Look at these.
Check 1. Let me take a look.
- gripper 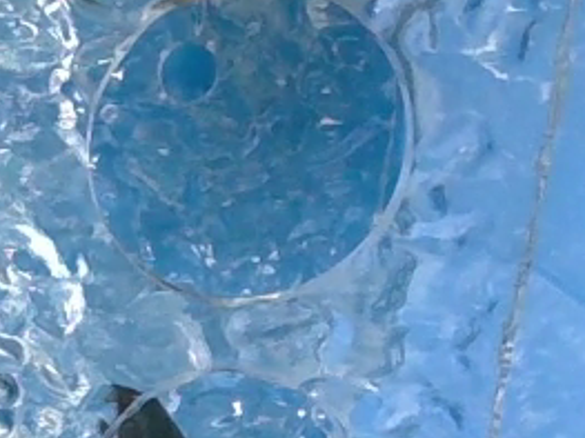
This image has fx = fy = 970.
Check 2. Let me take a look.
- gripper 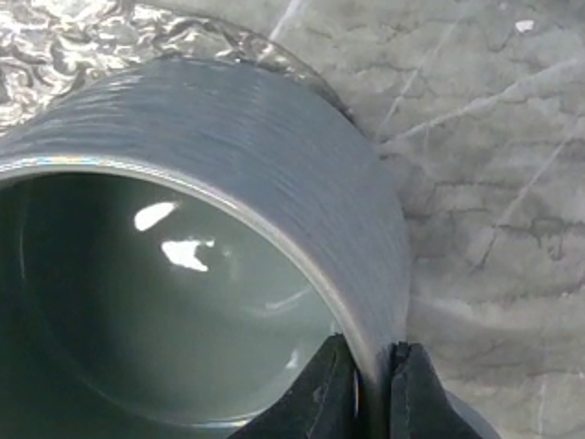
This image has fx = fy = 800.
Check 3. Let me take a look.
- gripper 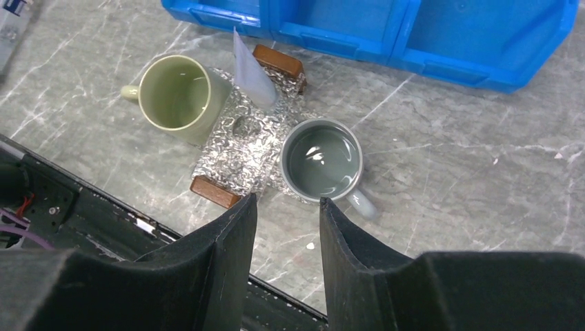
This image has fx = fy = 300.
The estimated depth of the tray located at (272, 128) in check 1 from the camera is 124 mm.
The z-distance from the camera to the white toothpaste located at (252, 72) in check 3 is 287 mm.
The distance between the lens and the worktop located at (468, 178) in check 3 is 385 mm.
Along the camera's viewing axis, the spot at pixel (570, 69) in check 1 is 132 mm out.
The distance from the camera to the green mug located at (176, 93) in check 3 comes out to 410 mm.
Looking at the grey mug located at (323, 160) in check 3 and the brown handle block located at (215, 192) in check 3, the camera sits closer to the brown handle block.
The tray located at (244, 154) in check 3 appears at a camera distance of 357 mm.
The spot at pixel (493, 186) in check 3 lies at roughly 381 mm from the camera.
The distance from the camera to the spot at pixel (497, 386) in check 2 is 223 mm.
